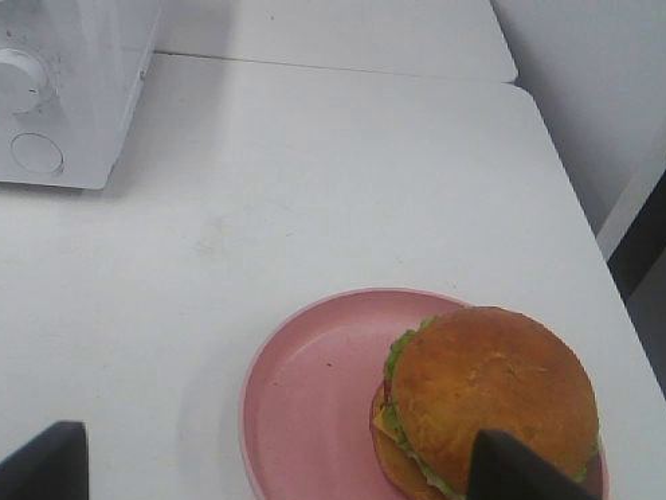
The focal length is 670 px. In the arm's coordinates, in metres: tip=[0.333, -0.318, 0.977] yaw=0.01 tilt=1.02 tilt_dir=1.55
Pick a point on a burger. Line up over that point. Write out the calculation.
Burger: pixel (488, 403)
Spot straight below the gripper: below the image
Gap right in the image ≈ 0.104 m
Gap up in the image ≈ 0.099 m
Image right, in the arm's axes = (cos(yaw), sin(yaw)) = (cos(0.01), sin(0.01)) = (1.000, 0.010)
Image up, in the arm's axes = (-sin(yaw), cos(yaw)) = (-0.010, 1.000)
Move = gap right × image right + gap up × image up = 0.104 × (1.000, 0.010) + 0.099 × (-0.010, 1.000) = (0.103, 0.100) m
Goal = tip + move = (0.333, -0.318) + (0.103, 0.100) = (0.436, -0.218) m
Distance to move = √(0.103² + 0.100²) = 0.144 m
Lined up before moving (within 0.02 m)? 0.144 ≥ 0.02, so no
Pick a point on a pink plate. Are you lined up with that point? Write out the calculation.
Pink plate: pixel (313, 442)
Spot straight below the gripper: below the image
Gap right in the image ≈ 0.034 m
Gap up in the image ≈ 0.121 m
Image right, in the arm's axes = (cos(yaw), sin(yaw)) = (cos(0.01), sin(0.01)) = (1.000, 0.010)
Image up, in the arm's axes = (-sin(yaw), cos(yaw)) = (-0.010, 1.000)
Move = gap right × image right + gap up × image up = 0.034 × (1.000, 0.010) + 0.121 × (-0.010, 1.000) = (0.033, 0.121) m
Goal = tip + move = (0.333, -0.318) + (0.033, 0.121) = (0.366, -0.197) m
Distance to move = √(0.033² + 0.121²) = 0.125 m
Lined up (within 0.02 m)? 0.125 ≥ 0.02, so no
